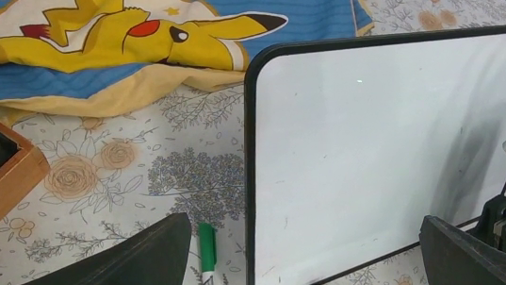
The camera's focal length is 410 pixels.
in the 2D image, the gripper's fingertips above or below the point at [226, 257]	above
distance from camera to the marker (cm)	35.1
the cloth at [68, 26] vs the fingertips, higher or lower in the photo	higher
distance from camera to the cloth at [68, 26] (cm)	36.7
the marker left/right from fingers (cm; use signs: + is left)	9.0
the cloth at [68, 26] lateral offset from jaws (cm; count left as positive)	22.2
